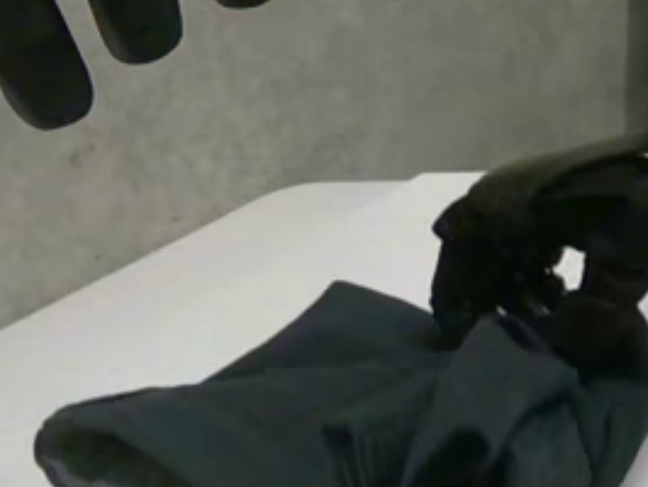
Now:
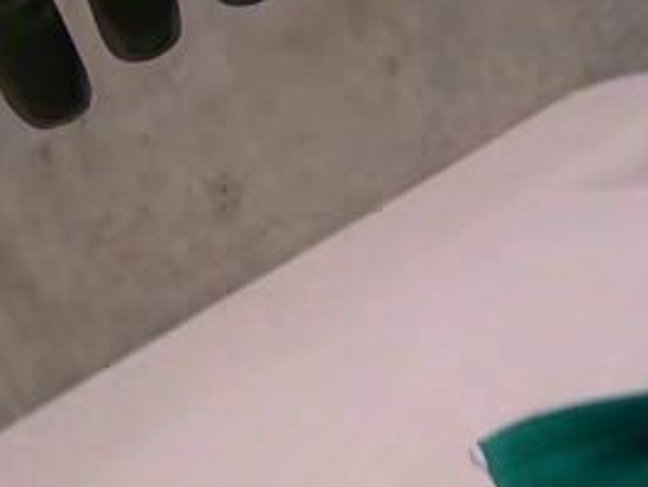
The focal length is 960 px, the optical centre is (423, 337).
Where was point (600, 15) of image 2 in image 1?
[298, 118]
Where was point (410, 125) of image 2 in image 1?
[92, 217]
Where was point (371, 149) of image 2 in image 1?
[48, 240]
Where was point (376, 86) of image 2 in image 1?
[56, 178]
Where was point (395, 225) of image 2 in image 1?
[62, 323]
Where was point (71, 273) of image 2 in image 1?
out of view
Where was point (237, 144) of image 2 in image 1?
out of view
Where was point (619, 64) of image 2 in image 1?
[316, 164]
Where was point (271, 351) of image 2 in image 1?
out of view
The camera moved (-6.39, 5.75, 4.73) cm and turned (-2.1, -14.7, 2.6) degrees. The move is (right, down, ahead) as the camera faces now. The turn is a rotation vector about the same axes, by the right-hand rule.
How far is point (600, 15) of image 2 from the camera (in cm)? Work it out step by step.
Same point in image 1: (298, 118)
Lens distortion: small
Without the rotation = (298, 118) rotated by (2.1, 14.7, -2.6) degrees = (535, 81)
Parallax in y = 81 - 15 = 66 px
Pixels from centre = 81 - 337 = -256 px
Depth = (focal length × move down - pixels from centre × move ahead) / parallax = (960 × 5.75 - (-256) × 4.73) / 66 = (5520 - (-1210.88)) / 66 = 6730.88 / 66 = 102.0 cm
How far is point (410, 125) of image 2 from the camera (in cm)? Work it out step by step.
Same point in image 1: (92, 217)
Lens distortion: small
Without the rotation = (92, 217) rotated by (2.1, 14.7, -2.6) degrees = (344, 197)
Parallax in y = 197 - 125 = 72 px
Pixels from centre = 197 - 337 = -140 px
Depth = (focal length × move down - pixels from centre × move ahead) / parallax = (960 × 5.75 - (-140) × 4.73) / 72 = (5520 - (-662.2)) / 72 = 6182.2 / 72 = 85.9 cm
